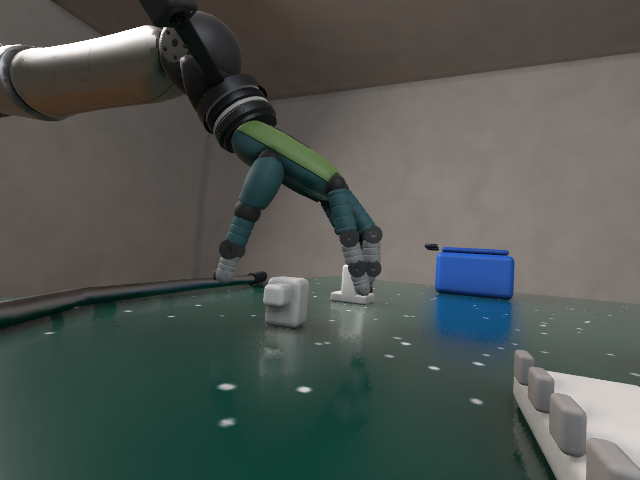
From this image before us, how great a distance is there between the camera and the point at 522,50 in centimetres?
260.4

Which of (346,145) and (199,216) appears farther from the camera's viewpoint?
(199,216)

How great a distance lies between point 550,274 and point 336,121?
2.426m

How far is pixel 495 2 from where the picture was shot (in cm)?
216.0

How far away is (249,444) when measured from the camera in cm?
9.3

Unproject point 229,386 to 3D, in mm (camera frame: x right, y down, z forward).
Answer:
(-37, 60, 133)

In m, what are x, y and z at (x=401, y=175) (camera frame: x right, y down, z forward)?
(0.789, -0.625, 3.127)

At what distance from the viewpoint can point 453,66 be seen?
9.433 ft

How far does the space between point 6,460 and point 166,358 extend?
82 mm

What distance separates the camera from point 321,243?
11.073 ft

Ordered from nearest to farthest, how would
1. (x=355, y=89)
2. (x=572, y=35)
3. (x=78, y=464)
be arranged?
(x=78, y=464)
(x=572, y=35)
(x=355, y=89)

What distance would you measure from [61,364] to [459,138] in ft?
10.808

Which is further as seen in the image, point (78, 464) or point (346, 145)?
point (346, 145)

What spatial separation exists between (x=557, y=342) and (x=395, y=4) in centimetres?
263.2

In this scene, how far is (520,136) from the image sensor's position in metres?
2.780

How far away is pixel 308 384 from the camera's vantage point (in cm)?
14.1

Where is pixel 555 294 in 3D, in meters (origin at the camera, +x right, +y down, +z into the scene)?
(1.893, 0.438, 2.596)

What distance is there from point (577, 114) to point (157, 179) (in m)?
3.905

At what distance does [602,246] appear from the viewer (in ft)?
8.236

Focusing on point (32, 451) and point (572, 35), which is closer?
point (32, 451)

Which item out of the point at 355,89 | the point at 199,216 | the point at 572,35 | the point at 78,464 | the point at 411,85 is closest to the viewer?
the point at 78,464

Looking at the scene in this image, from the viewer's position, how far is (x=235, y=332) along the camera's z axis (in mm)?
224

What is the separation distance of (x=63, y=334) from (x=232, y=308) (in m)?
0.145
